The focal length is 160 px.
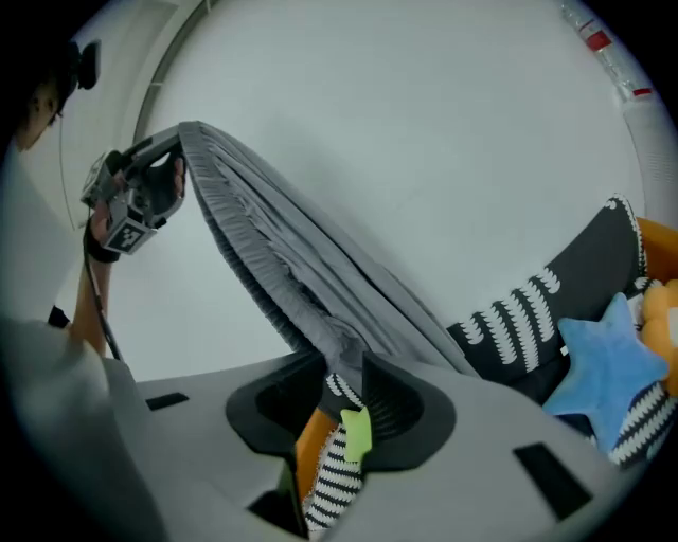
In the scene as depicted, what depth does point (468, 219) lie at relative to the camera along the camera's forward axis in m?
0.32

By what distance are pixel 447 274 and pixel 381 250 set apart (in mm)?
193

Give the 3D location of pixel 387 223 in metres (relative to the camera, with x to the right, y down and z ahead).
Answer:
(0.115, -0.119, 0.385)

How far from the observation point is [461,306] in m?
0.41

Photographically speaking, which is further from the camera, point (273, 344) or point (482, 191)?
point (273, 344)

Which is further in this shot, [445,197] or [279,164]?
[279,164]

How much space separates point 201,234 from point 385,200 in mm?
798

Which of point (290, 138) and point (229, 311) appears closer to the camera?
point (290, 138)

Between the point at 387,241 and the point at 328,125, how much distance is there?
339 millimetres

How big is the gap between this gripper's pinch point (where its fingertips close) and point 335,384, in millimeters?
723

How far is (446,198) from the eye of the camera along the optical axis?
319mm

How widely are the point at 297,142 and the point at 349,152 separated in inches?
6.01

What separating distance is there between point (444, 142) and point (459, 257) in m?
0.28

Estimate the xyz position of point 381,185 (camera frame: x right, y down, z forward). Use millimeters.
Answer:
(97, -206, 352)

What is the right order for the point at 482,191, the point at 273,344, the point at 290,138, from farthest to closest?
the point at 273,344 > the point at 290,138 > the point at 482,191

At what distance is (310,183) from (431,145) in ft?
1.03

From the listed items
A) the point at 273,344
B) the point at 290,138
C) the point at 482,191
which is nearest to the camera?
the point at 482,191

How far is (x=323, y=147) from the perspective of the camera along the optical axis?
348 mm

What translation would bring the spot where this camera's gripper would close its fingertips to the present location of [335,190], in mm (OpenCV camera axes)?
(-9, -263, 280)

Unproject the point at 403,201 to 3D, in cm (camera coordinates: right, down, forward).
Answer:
(14.8, -16.8, 35.3)

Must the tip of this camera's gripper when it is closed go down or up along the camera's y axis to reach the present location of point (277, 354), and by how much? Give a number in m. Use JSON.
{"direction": "down", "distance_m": 0.371}

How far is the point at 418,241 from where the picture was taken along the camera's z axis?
379mm

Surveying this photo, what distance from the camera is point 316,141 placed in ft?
1.13

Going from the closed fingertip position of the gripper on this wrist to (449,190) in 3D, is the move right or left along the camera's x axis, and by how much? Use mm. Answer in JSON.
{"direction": "right", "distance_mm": 260}

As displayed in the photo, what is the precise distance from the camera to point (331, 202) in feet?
1.32

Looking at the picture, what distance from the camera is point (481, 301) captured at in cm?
38.2

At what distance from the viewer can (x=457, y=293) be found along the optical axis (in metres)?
0.40
